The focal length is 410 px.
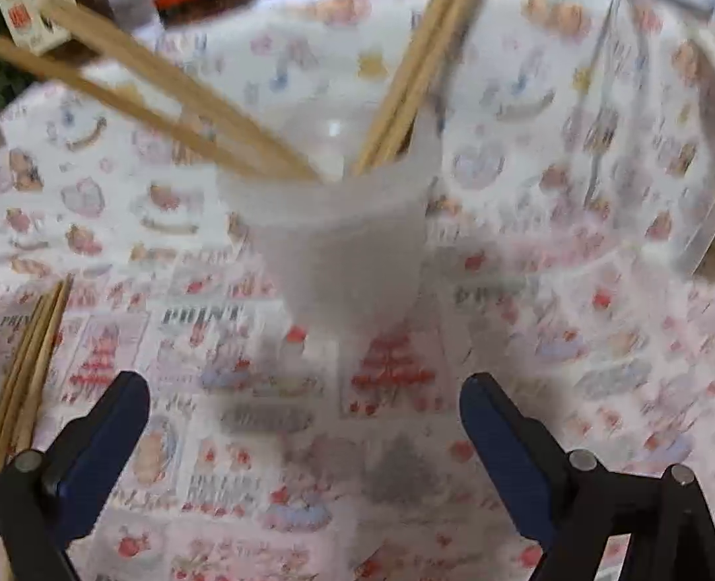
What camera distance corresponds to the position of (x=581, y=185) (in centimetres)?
25.1

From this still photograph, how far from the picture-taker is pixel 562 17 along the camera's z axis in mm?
162

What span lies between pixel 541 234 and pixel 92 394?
0.292 metres

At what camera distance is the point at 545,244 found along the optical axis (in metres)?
0.236

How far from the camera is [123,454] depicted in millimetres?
83

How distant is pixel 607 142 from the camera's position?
228mm

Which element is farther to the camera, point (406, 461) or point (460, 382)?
point (460, 382)

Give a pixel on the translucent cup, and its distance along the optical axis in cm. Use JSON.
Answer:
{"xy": [342, 240], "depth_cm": 14.4}

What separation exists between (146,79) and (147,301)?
0.154 m

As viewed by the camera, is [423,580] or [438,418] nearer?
[423,580]

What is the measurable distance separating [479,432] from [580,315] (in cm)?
13.5

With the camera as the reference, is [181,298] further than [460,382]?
Yes

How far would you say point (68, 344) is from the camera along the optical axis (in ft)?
0.720

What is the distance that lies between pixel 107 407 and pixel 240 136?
123mm

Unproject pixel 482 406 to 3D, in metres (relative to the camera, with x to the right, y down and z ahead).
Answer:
(0.033, 0.031, 0.100)

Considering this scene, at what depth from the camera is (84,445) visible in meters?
0.068

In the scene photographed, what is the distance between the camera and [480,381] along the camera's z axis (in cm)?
10.5

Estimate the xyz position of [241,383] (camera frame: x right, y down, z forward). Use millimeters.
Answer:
(-58, 48, 195)
